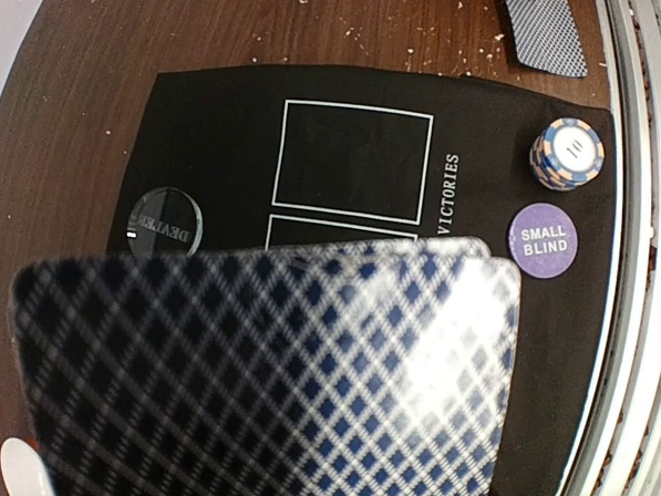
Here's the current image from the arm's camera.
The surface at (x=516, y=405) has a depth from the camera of twenty centimetres.
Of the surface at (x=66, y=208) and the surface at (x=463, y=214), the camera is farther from the surface at (x=66, y=208).
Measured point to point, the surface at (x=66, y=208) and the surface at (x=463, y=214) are thirty-four centimetres apart.
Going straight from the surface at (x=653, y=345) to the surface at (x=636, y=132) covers fifteen centimetres.
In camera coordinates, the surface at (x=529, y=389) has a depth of twenty centimetres.
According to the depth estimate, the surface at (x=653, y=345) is eighteen centimetres from the camera.
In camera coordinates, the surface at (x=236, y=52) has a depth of twenty-seven centimetres.
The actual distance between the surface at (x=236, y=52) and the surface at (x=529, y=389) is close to thirty-three centimetres.
